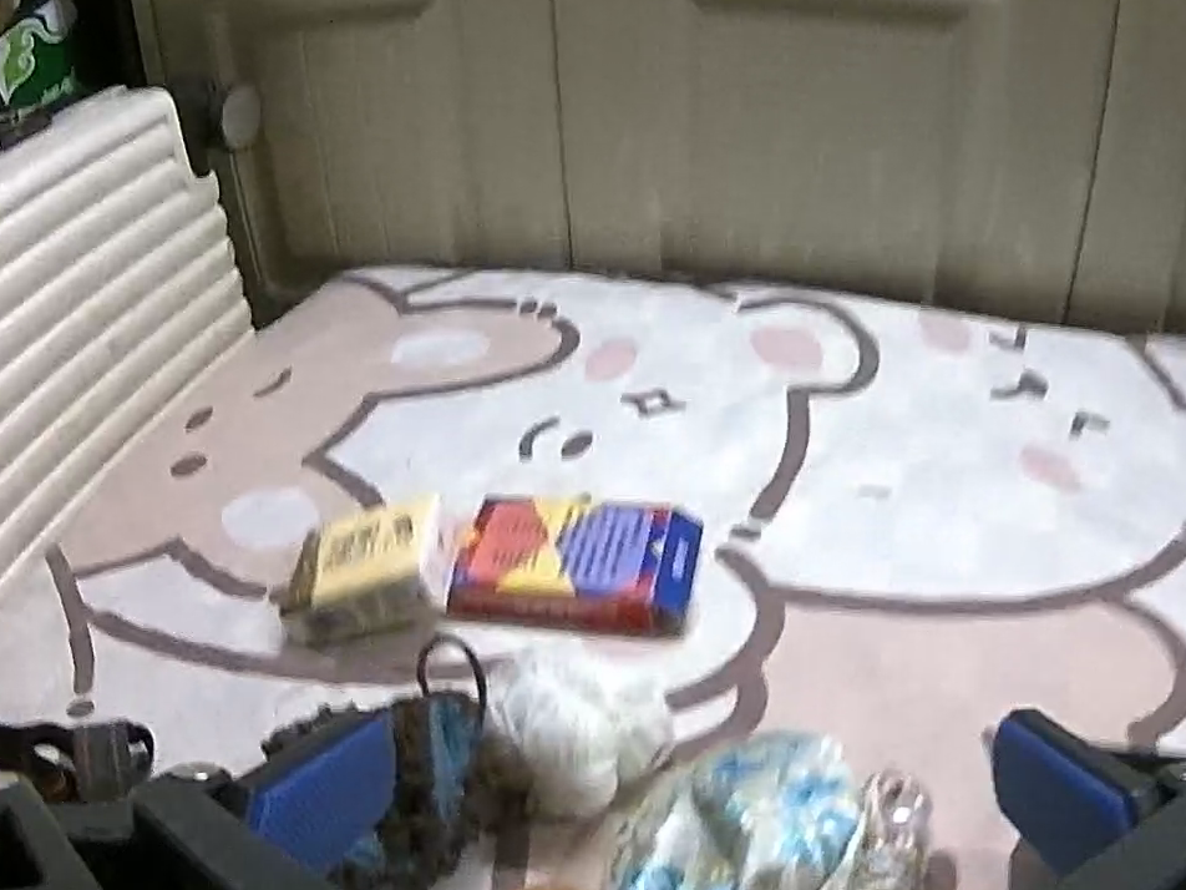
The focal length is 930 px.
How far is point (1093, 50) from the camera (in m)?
0.469
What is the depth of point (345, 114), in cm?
60.2
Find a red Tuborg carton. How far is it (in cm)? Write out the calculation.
Position in the image: (559, 561)
Opposite edges: (459, 550), (693, 576)
Span in pixels = √((693 - 459)² + (576 - 550)²) = 235 px
True span ≈ 10.2 cm
Depth = focal length × true span / span in pixels = 930 × 10.2 / 235 = 40.4 cm
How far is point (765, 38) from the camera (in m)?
0.515
